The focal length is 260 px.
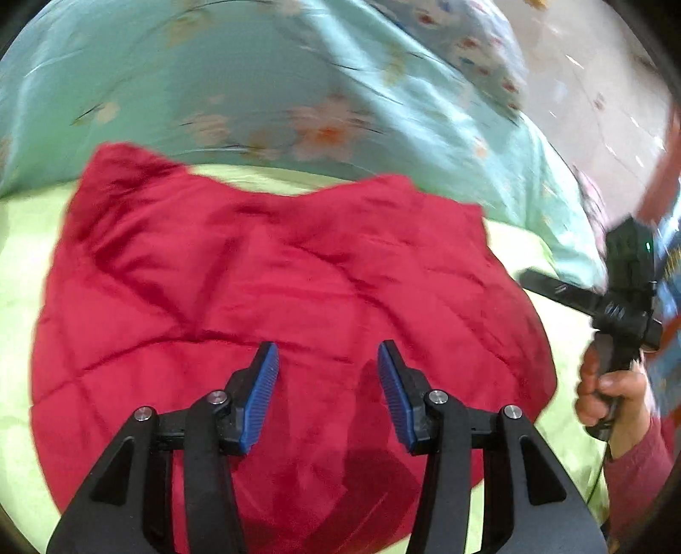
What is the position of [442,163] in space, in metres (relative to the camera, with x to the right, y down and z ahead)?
(0.193, -0.193, 0.384)

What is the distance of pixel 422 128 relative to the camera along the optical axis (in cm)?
32.9

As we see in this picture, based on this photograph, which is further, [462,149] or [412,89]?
[462,149]

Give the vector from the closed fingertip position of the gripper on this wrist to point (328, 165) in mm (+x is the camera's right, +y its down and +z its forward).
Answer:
(2, -192, 214)

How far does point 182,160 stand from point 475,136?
494 mm

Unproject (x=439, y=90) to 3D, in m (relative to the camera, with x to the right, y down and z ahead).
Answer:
(0.174, -0.292, 0.305)

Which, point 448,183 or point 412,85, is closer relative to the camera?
point 412,85

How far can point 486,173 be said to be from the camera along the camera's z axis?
452mm

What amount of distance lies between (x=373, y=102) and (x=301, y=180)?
5.68 inches

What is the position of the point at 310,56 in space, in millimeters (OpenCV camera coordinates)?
(-19, -245, 214)

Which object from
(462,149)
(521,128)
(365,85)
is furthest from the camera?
(521,128)

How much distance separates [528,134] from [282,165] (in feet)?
2.127

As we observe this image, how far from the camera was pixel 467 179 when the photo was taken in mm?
436

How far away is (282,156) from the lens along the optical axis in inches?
12.35

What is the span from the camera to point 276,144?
0.298m

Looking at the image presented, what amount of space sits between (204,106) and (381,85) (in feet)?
0.715

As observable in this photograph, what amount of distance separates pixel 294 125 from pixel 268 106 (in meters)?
0.043

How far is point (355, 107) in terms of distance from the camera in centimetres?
27.6

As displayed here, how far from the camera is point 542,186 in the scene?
0.541 metres

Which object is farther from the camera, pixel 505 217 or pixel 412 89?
pixel 505 217

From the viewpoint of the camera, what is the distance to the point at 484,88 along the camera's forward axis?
1.142ft

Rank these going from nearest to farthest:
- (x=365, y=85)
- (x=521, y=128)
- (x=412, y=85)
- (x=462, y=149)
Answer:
(x=365, y=85) < (x=412, y=85) < (x=462, y=149) < (x=521, y=128)

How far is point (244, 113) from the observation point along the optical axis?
25.1 cm

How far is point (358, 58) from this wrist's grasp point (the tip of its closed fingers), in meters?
0.315

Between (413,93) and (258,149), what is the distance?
0.754ft

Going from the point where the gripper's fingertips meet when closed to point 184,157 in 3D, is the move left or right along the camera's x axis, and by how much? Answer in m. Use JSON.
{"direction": "left", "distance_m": 0.175}

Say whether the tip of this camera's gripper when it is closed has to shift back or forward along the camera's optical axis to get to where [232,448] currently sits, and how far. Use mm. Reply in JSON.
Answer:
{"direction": "back", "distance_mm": 70}
